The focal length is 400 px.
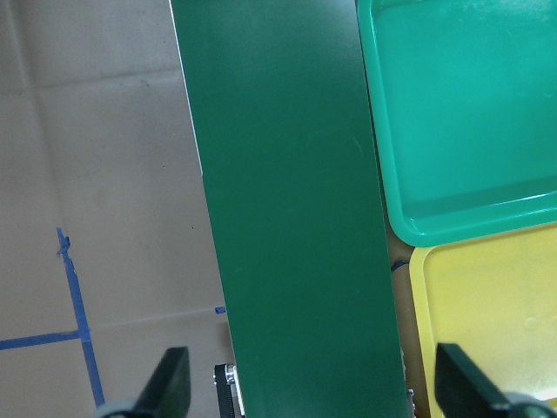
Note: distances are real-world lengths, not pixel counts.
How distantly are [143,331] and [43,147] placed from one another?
0.694 feet

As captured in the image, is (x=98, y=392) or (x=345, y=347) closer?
(x=345, y=347)

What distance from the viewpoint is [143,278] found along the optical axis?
0.417 meters

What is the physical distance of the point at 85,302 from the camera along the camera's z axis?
41.7cm

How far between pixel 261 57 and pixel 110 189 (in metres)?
0.202

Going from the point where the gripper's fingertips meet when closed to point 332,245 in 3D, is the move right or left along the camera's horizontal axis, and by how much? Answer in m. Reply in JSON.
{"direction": "right", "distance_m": 0.031}

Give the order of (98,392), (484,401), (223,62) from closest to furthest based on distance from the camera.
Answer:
1. (484,401)
2. (223,62)
3. (98,392)

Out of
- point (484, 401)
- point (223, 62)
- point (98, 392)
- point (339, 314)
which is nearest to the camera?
point (484, 401)

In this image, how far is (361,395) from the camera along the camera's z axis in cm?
36.7

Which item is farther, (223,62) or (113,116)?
(113,116)

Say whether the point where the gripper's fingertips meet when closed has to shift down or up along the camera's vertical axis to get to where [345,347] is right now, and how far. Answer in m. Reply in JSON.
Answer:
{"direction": "down", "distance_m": 0.067}

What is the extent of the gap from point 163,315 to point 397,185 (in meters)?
0.275

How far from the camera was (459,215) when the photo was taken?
0.416 meters

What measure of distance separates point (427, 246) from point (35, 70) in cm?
42.1

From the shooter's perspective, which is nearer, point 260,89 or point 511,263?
point 260,89

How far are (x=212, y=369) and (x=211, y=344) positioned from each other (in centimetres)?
2.9

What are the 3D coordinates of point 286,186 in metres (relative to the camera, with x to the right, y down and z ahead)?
(0.003, -0.017, 0.342)

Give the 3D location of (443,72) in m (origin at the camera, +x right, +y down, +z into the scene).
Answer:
(0.162, -0.136, 0.407)

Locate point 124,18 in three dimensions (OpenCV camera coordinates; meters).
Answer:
(-0.154, -0.181, 0.386)

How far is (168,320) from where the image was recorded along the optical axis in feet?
1.390

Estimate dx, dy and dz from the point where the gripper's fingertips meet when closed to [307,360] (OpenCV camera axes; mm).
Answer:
(11, 78, 200)

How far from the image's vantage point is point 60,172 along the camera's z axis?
40.0cm

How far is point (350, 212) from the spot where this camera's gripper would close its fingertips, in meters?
0.202

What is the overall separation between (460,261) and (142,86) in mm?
376

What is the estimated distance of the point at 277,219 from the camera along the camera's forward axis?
1.129ft

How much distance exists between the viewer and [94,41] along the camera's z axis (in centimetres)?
38.7

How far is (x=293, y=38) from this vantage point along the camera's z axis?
328 millimetres
